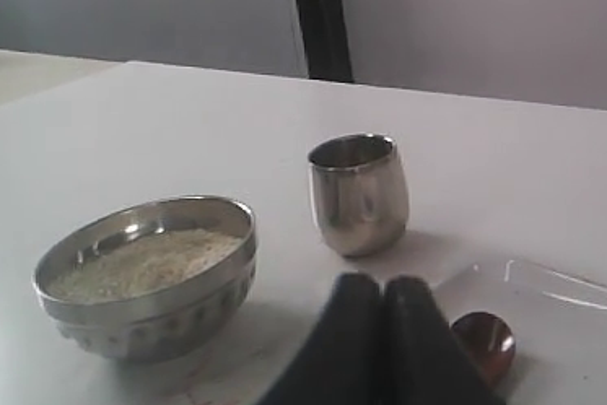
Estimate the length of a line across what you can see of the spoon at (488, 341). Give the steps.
Actual size ≈ 3.8 cm
Edge pixels: (470, 314), (507, 369)
Size in pixels = √((507 - 470)² + (369 - 314)²) = 66 px
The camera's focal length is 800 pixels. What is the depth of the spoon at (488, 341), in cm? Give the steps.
Distance from the camera = focal length · actual size / size in pixels = 800 · 3.8 / 66 = 46.1 cm
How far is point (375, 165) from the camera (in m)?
0.574
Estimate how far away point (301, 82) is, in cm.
115.7
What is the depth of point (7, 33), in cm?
233.9
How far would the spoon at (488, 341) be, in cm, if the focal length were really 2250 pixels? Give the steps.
Distance from the camera = focal length · actual size / size in pixels = 2250 · 3.8 / 66 = 129.5 cm
